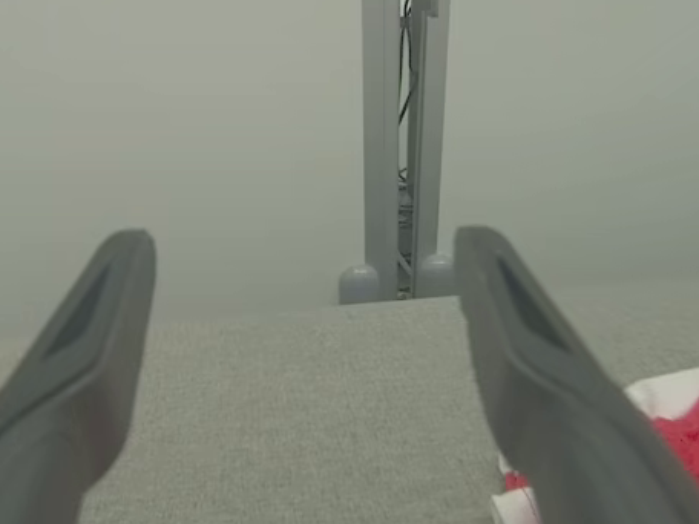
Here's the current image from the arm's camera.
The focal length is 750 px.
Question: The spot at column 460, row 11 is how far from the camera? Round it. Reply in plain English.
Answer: The spot at column 460, row 11 has a depth from the camera of 26 inches.

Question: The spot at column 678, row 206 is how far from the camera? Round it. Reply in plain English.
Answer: The spot at column 678, row 206 has a depth from the camera of 30 inches.

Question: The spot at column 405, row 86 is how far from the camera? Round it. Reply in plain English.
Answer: The spot at column 405, row 86 has a depth from the camera of 27 inches.

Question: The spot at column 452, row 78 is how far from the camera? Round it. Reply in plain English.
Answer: The spot at column 452, row 78 has a depth from the camera of 27 inches.

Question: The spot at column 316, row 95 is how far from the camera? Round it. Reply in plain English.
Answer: The spot at column 316, row 95 has a depth from the camera of 26 inches.

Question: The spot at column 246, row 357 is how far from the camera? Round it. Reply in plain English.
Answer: The spot at column 246, row 357 has a depth from the camera of 15 inches.

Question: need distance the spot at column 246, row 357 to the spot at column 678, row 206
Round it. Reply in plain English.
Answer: The distance of the spot at column 246, row 357 from the spot at column 678, row 206 is about 21 inches.

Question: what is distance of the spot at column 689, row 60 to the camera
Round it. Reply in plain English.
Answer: The z-distance from the camera to the spot at column 689, row 60 is 27 inches.

